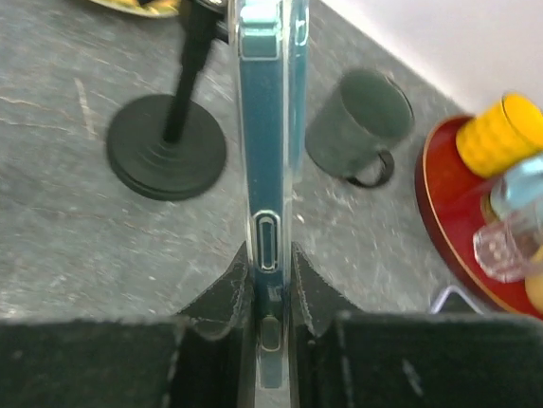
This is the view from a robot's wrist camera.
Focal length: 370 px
depth at the spot at pixel x=119, y=183 (cm): 32.6
the spot at pixel x=438, y=180 depth from viewpoint (cm): 48.1
nearer to lens (the spot at pixel x=509, y=147 / the spot at pixel x=304, y=293): spot at pixel x=304, y=293
depth at the spot at pixel x=97, y=214 (cm): 30.8
the spot at pixel x=88, y=188 depth (cm): 31.5
the spot at pixel x=136, y=211 range from camera (cm): 32.2
